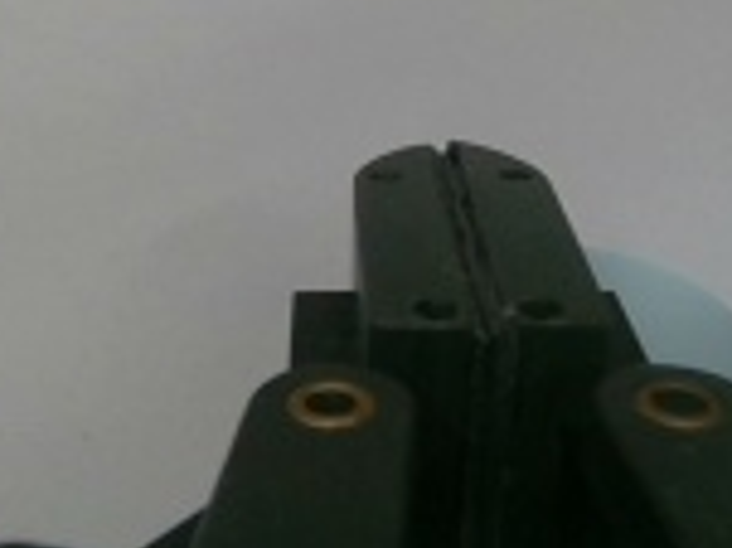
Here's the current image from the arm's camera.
**What distance is there between pixel <128, 249> and pixel <215, 448>?
A) 0.9 cm
B) 3.3 cm
C) 1.7 cm**
B

**I'd like the distance from the camera to pixel <647, 375>.
A) 3.8 cm
B) 14.9 cm
C) 7.5 cm**
C

**How far into the scene is pixel <559, 419>, counting from the camera?
A) 1.9 cm
B) 7.8 cm
C) 0.9 cm
D) 3.9 cm**
B

**How far do you reckon pixel <559, 419> is from pixel <288, 448>?
A) 2.1 cm
B) 5.7 cm
C) 3.5 cm
D) 9.4 cm**
A

**Tell me the distance from the viewpoint to pixel <123, 322>.
A) 6.6 cm
B) 21.5 cm
C) 14.5 cm
D) 9.8 cm**
C

